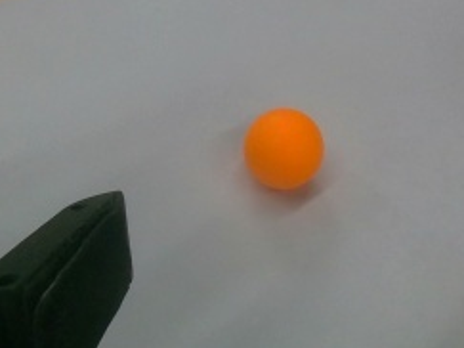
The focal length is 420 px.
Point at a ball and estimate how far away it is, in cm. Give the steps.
Position in the image: (285, 148)
Endpoints: (283, 108), (283, 194)
Size in pixels = 194 − 108 = 86 px
Real size ≈ 4.2 cm
Depth = focal length × real size / size in pixels = 420 × 4.2 / 86 = 20.5 cm
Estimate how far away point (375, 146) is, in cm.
24.5
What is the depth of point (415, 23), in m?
0.32
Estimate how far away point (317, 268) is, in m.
0.20
